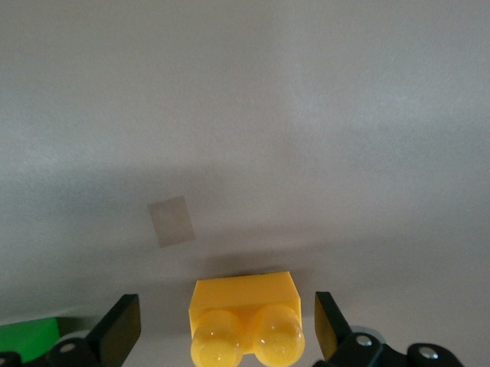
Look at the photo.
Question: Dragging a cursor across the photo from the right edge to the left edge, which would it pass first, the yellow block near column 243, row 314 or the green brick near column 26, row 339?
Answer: the yellow block

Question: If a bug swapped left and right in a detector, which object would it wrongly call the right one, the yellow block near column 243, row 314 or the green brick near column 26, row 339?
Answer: the green brick

